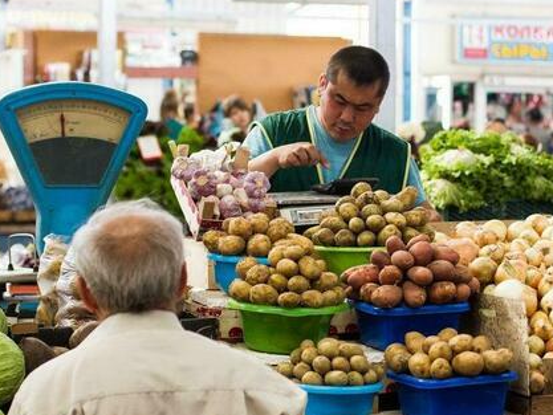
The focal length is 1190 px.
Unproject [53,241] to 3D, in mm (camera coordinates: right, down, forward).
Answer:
(-692, 107, 3746)

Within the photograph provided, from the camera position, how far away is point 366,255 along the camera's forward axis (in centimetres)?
363

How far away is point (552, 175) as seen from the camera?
23.8 ft

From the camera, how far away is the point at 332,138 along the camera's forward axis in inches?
177

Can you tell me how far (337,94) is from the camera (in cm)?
428

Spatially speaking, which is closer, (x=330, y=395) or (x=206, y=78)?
(x=330, y=395)

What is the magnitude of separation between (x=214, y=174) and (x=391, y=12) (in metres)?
1.71

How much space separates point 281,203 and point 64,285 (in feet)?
2.57

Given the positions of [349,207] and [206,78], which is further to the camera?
[206,78]

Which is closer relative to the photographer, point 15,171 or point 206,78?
point 206,78

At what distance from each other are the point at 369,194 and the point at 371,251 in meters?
0.20

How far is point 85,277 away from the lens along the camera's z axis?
80.4 inches

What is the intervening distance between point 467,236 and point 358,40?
11.7m

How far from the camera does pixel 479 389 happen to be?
3273mm

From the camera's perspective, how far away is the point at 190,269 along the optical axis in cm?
421

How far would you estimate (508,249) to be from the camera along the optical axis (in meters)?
4.04

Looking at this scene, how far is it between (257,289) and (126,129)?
3.09 ft

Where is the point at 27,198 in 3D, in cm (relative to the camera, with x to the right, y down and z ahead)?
(-197, -7, 952)

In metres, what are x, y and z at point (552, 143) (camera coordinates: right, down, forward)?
(4.03, -0.93, 17.27)

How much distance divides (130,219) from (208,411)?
349mm

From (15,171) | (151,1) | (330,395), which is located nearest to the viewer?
(330,395)

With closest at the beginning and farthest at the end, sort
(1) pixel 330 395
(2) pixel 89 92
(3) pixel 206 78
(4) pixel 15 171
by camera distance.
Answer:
(1) pixel 330 395, (2) pixel 89 92, (3) pixel 206 78, (4) pixel 15 171

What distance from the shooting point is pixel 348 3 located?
10653mm
